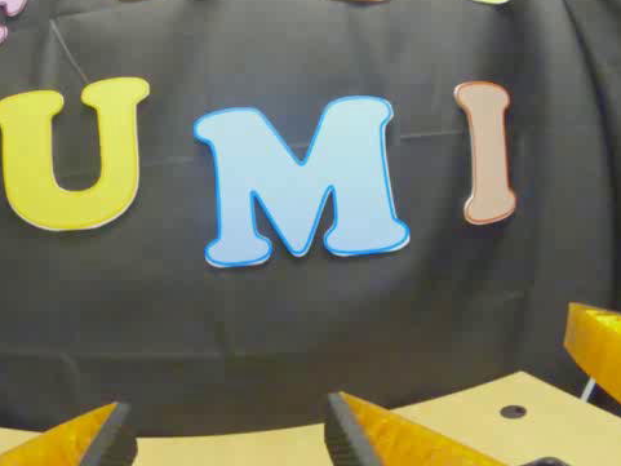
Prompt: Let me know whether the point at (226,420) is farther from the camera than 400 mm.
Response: Yes.

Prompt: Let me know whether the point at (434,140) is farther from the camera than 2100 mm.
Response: No.

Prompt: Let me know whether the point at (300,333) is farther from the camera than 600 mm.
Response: Yes.

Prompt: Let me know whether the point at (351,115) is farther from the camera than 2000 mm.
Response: No.

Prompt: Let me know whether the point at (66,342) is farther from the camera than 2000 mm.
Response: No.

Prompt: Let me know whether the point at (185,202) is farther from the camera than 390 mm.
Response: Yes.

